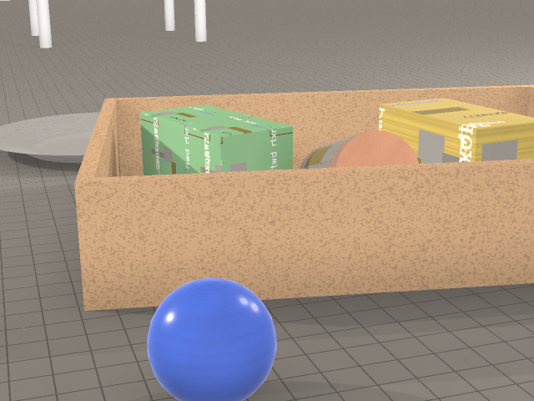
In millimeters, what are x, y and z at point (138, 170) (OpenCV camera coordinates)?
(-116, -27, 754)

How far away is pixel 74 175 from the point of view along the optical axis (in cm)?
78.2

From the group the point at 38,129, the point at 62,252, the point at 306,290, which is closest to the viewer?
the point at 306,290

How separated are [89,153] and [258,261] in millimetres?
132

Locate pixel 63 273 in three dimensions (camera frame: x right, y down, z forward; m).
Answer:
(-0.129, 0.047, 0.535)

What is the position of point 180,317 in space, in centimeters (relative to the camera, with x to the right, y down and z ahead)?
(-3.6, 4.8, 34.8)

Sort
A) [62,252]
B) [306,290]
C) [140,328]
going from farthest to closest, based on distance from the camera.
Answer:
[62,252] > [306,290] > [140,328]

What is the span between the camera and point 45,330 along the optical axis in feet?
1.483

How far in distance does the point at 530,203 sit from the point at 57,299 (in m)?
0.284

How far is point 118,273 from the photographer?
474 mm

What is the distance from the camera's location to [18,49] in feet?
6.424

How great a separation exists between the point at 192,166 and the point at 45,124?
1.304 feet

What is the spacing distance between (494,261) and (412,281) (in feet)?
0.167

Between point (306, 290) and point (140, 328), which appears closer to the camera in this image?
point (140, 328)

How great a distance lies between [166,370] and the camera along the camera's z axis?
1.144 ft

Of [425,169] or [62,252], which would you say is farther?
[62,252]

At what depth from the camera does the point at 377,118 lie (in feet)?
2.524

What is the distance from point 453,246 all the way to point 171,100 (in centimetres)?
33.4

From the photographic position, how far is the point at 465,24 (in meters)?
2.544

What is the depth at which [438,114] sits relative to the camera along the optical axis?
63.8 cm

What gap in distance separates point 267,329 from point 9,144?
1.929ft

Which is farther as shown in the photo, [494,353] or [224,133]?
[224,133]

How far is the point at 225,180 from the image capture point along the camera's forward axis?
1.532 feet
